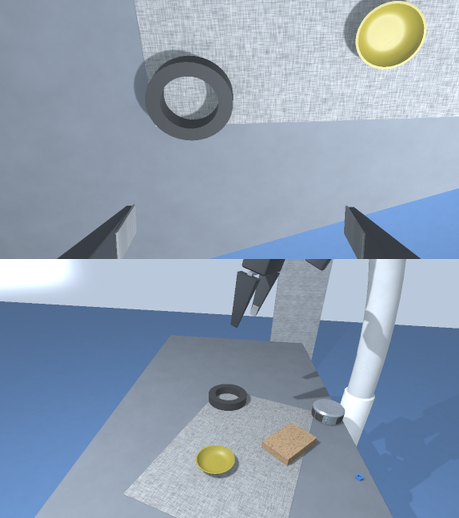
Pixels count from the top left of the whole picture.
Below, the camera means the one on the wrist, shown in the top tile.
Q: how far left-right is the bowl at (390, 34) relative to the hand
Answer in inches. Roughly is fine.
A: Right 7 inches
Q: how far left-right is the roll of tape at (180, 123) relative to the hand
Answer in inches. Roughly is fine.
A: Left 3 inches
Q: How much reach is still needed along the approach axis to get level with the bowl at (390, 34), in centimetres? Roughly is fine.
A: Approx. 25 centimetres
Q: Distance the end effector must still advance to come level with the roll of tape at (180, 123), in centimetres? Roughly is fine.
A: Approx. 27 centimetres
